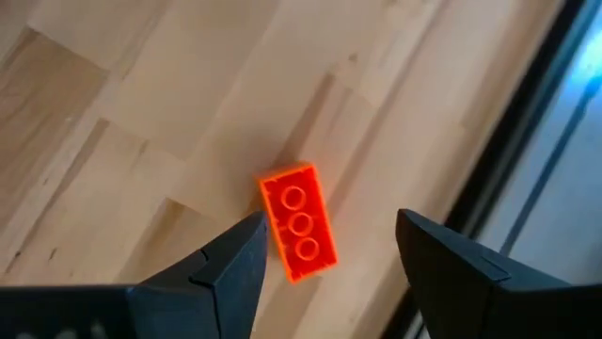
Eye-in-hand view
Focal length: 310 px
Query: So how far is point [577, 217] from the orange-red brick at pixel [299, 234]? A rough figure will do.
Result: 11 inches
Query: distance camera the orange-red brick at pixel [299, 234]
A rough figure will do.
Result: 7 inches
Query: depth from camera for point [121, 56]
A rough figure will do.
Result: 6 inches
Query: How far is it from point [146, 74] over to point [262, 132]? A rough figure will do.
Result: 3 inches
